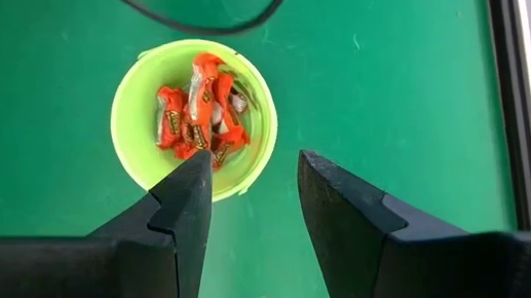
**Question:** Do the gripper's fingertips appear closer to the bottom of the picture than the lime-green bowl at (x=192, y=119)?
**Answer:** Yes.

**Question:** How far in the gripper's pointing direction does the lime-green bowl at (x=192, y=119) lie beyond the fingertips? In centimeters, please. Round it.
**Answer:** Approximately 22 centimeters.

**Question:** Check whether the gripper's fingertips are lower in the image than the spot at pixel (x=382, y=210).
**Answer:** No.

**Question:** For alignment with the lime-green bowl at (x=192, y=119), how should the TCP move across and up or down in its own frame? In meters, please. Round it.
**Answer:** Shift 0.05 meters to the left and 0.07 meters down.

